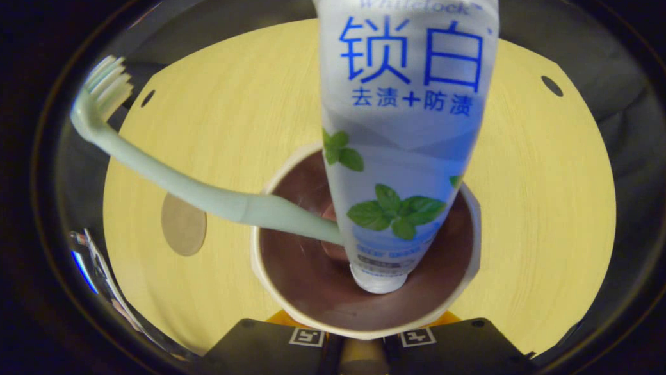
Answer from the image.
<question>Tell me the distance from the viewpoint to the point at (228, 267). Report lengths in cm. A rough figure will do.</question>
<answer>About 17 cm</answer>
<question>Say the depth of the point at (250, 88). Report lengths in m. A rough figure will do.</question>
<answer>About 0.21 m</answer>
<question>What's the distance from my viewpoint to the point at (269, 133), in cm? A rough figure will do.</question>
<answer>About 19 cm</answer>
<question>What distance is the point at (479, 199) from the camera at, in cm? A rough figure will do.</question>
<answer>About 16 cm</answer>
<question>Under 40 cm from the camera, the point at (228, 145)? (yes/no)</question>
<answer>Yes</answer>
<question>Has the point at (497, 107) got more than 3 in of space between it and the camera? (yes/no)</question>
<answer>Yes</answer>
